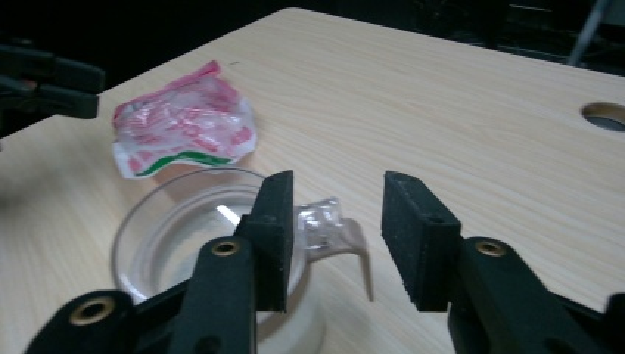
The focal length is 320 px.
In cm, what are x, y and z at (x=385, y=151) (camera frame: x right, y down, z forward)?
(7.1, -2.5, 31.1)

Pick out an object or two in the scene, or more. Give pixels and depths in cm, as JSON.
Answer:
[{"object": "bag", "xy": [183, 129], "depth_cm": 31.7}, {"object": "jar", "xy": [177, 238], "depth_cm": 16.0}]

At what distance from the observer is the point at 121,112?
1.143ft

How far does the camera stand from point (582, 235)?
8.94 inches

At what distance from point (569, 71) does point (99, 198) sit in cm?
53.3

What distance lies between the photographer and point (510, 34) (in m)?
1.71

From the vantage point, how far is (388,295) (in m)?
0.21

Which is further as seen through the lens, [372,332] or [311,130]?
[311,130]

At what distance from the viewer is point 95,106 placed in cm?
29.0

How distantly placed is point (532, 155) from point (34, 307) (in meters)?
0.42

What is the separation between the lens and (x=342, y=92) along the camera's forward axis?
1.295 feet

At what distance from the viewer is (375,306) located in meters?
0.21

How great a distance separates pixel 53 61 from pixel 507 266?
1.225 ft

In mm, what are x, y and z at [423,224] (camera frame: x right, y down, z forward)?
(26, 11, 74)

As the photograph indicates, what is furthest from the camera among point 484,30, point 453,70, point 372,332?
point 484,30

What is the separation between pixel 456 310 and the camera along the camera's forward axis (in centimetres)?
7.3

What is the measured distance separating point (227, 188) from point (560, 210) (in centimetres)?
24.7

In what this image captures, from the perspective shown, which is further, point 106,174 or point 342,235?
point 106,174
